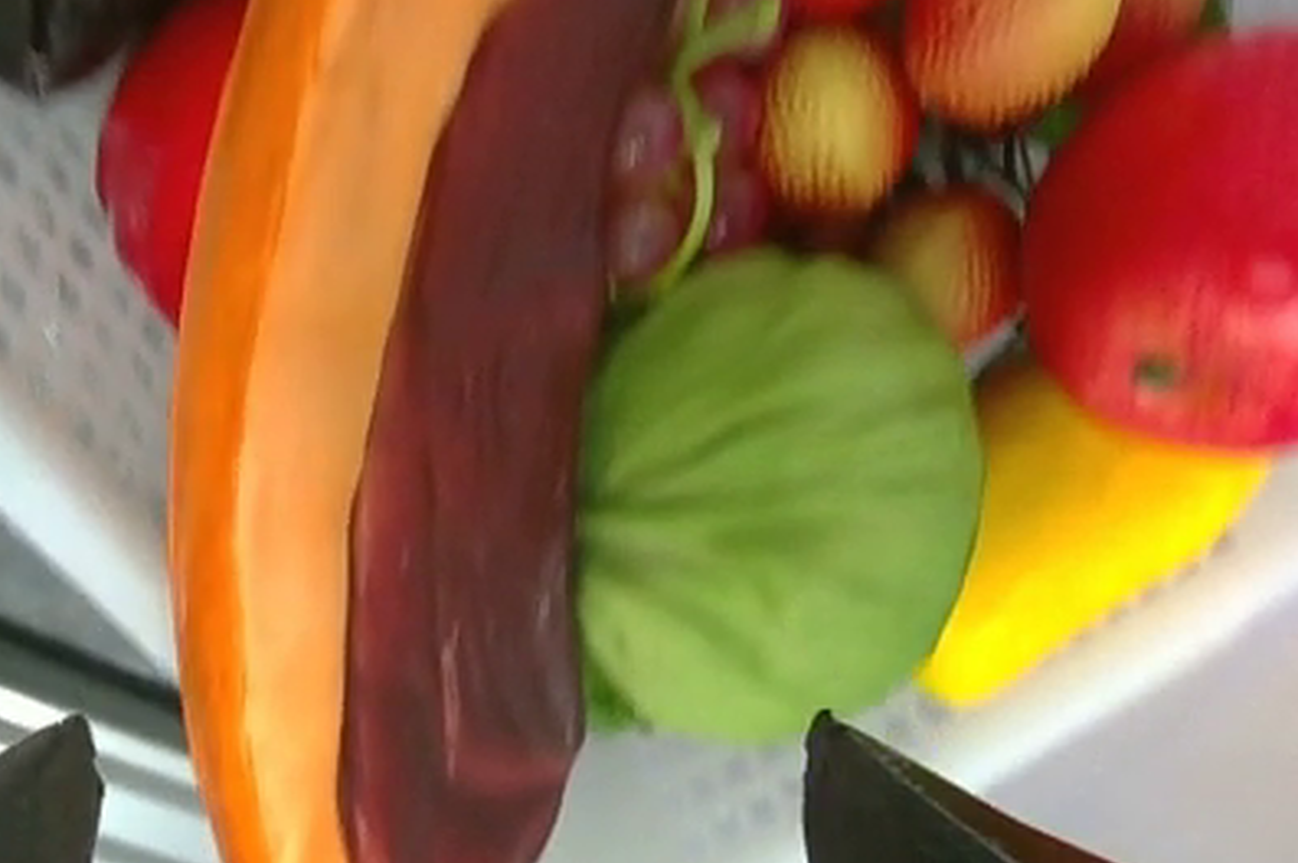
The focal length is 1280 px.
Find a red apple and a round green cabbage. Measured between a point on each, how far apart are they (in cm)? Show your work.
Red apple: pixel (1253, 230), depth ≈ 22.0 cm
Round green cabbage: pixel (786, 491), depth ≈ 22.4 cm
Difference across the image ≈ 9.3 cm
Depth difference = 22.4 − 22.0 = 0.4 cm
Straight-line distance = √(difference across the image² + depth difference²) = √(9.3² + 0.4²) = 9.3 cm
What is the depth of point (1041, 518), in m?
0.29
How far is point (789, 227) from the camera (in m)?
0.26
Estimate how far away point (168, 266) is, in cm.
22.9
